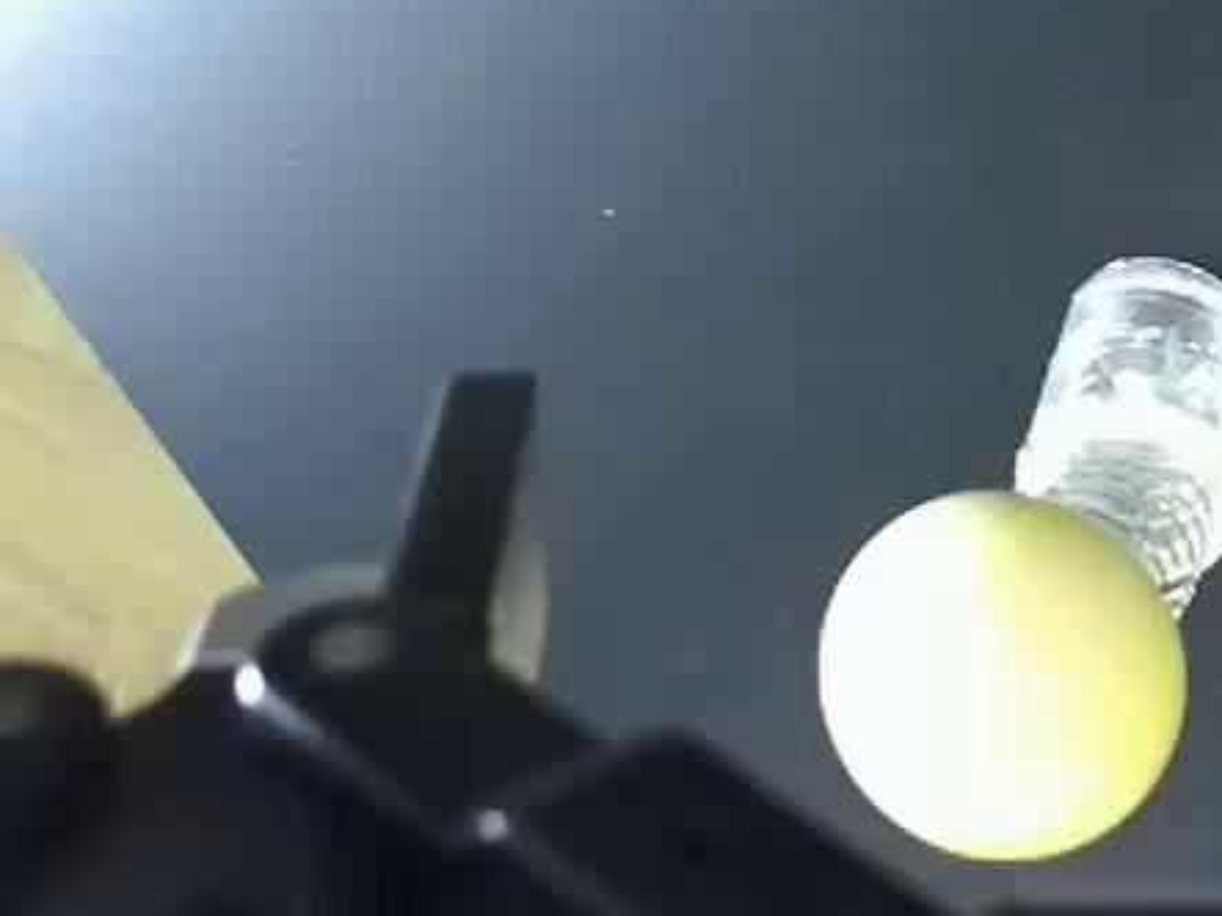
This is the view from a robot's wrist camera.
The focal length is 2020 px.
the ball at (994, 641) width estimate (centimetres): 7.0
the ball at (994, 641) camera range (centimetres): 38.0
